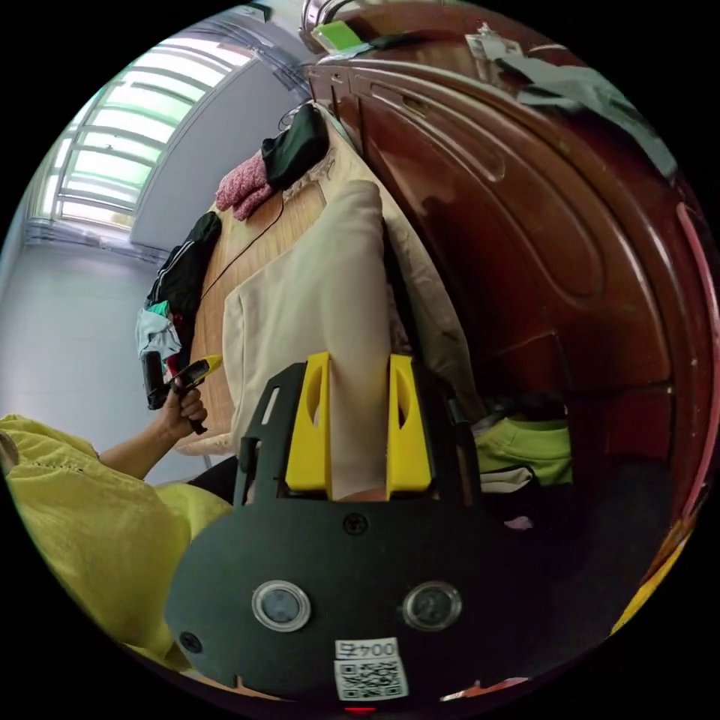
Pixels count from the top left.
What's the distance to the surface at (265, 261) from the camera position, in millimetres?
842 mm, roughly.
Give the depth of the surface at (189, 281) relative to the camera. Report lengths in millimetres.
1034 mm from the camera.
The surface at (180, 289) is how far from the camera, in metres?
Close to 1.020 m.
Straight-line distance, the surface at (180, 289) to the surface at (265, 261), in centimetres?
Just about 76.8 cm.
